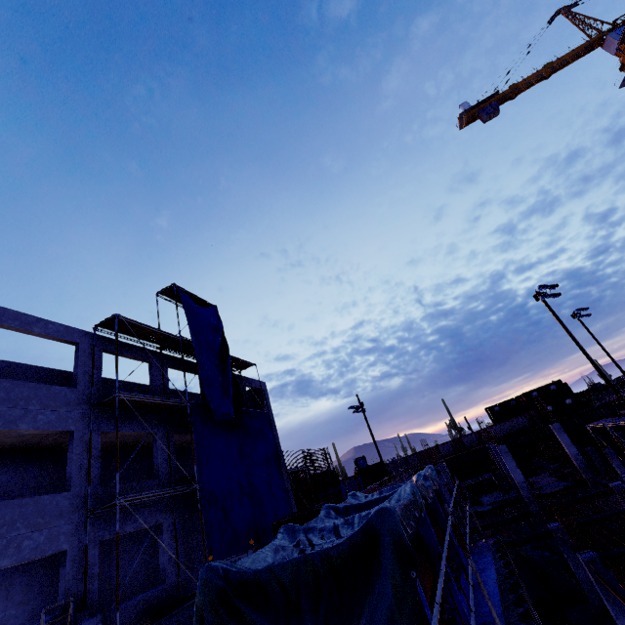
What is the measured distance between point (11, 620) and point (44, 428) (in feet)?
23.3

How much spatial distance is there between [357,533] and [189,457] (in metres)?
22.7

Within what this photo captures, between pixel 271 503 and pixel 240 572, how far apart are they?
17.6 metres

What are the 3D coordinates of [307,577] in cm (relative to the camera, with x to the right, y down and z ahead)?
(-5, 264, 311)

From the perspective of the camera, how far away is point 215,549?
1373 centimetres

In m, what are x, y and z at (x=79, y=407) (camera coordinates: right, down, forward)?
(-9.75, 3.99, 13.09)

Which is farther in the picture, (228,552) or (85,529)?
(228,552)

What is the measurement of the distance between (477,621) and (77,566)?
42.1 ft

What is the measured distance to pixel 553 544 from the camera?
19984mm

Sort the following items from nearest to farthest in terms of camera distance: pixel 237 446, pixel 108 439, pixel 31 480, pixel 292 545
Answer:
pixel 292 545, pixel 31 480, pixel 108 439, pixel 237 446

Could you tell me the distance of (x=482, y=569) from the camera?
5883 millimetres

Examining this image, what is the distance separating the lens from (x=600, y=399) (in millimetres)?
50062

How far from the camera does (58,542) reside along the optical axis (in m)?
10.5

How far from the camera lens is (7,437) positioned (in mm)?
12281

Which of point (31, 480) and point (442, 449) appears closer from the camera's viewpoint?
point (31, 480)

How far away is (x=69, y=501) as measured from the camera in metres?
11.3

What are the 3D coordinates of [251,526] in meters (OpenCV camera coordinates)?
(-3.18, 11.16, 16.27)

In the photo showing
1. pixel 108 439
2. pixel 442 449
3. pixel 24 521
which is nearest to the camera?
pixel 24 521

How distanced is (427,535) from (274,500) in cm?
1740

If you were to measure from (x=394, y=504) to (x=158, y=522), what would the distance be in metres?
14.0

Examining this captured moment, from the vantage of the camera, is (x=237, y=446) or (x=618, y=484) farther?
(x=618, y=484)

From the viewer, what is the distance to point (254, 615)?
3104mm

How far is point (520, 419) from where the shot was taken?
48.9m
